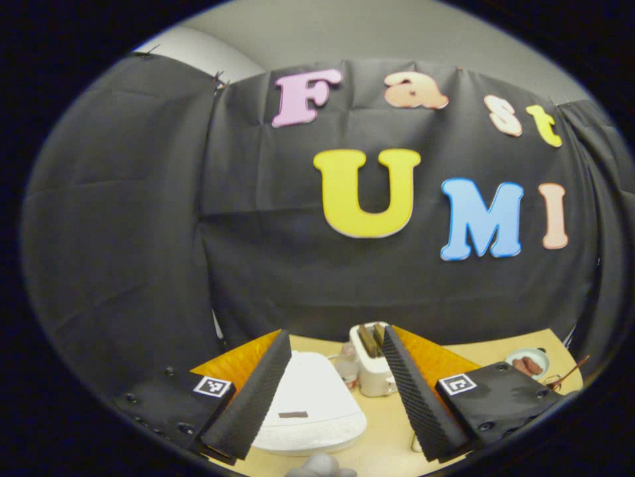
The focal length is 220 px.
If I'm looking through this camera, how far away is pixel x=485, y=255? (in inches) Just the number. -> 16.7
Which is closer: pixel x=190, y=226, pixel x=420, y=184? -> pixel x=420, y=184
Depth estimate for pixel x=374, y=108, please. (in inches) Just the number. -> 17.5
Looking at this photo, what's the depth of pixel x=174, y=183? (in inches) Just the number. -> 21.8
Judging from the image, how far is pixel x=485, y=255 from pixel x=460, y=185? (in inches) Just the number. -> 8.6
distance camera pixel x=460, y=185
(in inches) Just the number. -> 16.1
